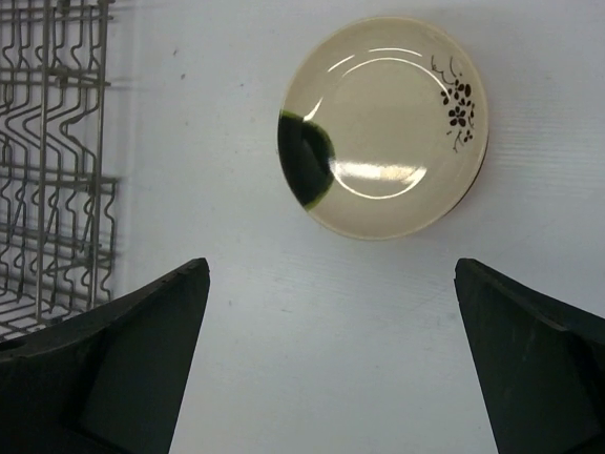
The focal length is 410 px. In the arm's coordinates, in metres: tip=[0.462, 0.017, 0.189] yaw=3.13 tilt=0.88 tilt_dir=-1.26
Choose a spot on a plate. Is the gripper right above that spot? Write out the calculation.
Plate: at (384, 117)
Going straight down, the gripper lands at: (405, 233)
Error right in the image ≈ -0.020 m
Error up in the image ≈ 0.085 m
Image right, in the arm's axes = (cos(yaw), sin(yaw)) = (cos(3.13), sin(3.13)) = (-1.000, 0.012)
Image up, in the arm's axes = (-sin(yaw), cos(yaw)) = (-0.012, -1.000)
Move = error right × image right + error up × image up = -0.020 × (-1.000, 0.012) + 0.085 × (-0.012, -1.000) = (0.019, -0.085) m
Goal = tip + move = (0.462, 0.017) + (0.019, -0.085) = (0.481, -0.068) m
Length of the move = √(0.019² + (-0.085)²) = 0.087 m
Lined up (within 0.02 m)? 0.087 ≥ 0.02, so no
